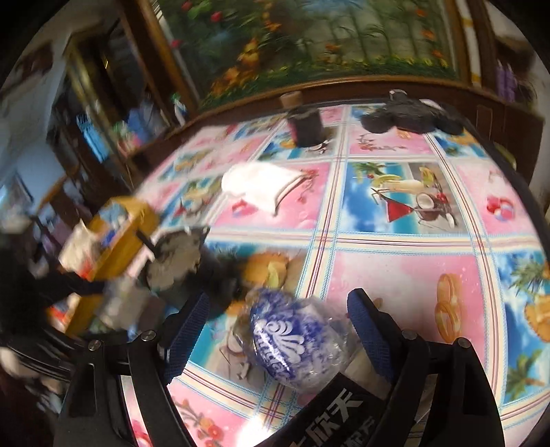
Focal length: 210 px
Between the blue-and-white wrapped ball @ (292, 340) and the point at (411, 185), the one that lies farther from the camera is the point at (411, 185).
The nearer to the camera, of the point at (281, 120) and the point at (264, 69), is the point at (281, 120).
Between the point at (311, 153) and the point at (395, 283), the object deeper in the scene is the point at (311, 153).
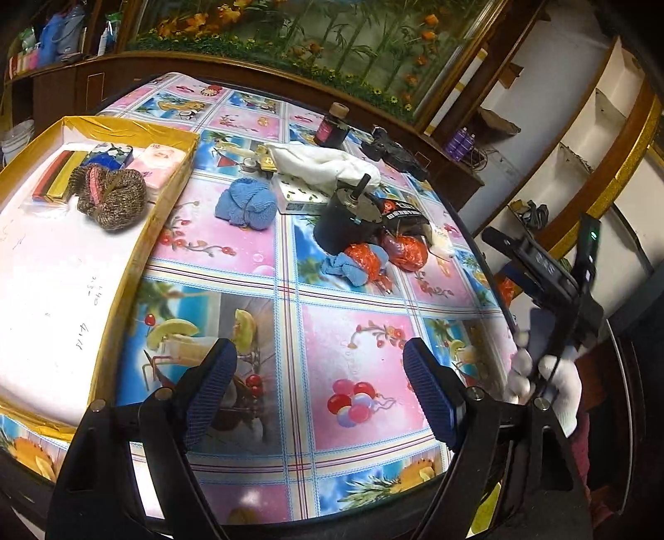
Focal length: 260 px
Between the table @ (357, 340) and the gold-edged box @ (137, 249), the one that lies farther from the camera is the table.
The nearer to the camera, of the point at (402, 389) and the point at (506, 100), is the point at (402, 389).
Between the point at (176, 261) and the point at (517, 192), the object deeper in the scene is the point at (517, 192).
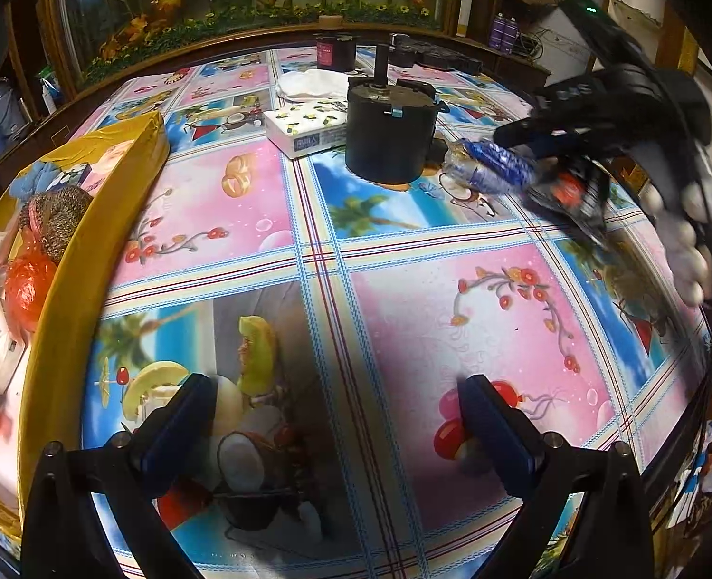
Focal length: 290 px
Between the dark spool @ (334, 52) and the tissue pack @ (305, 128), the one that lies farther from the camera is the dark spool.
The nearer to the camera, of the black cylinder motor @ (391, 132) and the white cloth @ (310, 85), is the black cylinder motor.
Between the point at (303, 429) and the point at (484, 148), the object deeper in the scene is the point at (484, 148).
